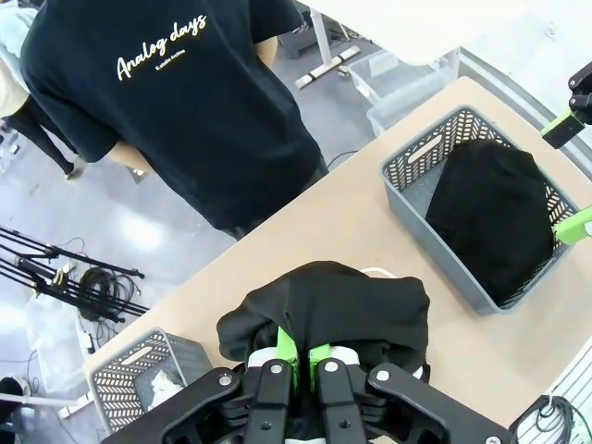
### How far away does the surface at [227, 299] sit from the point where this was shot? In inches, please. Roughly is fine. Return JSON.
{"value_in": 25}

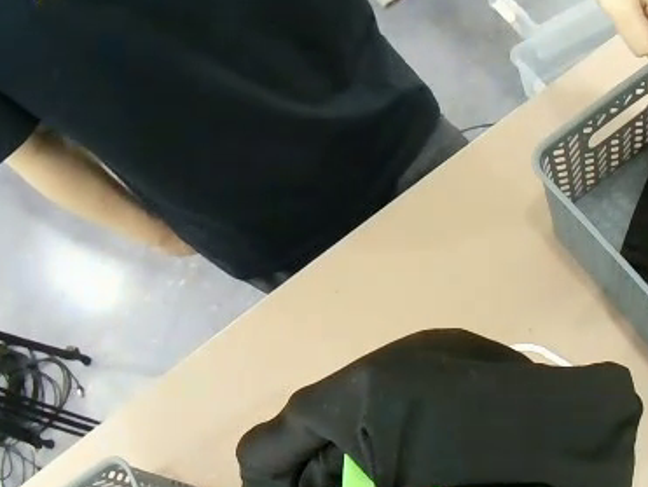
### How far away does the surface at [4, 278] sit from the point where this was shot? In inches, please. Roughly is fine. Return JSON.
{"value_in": 86}

